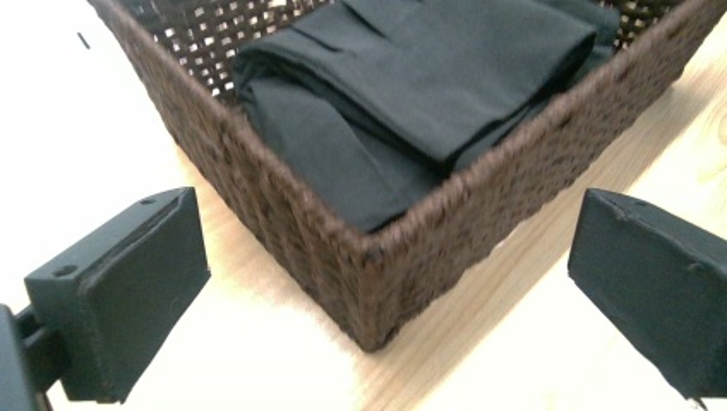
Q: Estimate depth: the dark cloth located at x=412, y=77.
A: 0.285 metres
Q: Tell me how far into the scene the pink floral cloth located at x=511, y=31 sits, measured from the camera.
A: This photo doesn't show any pink floral cloth.
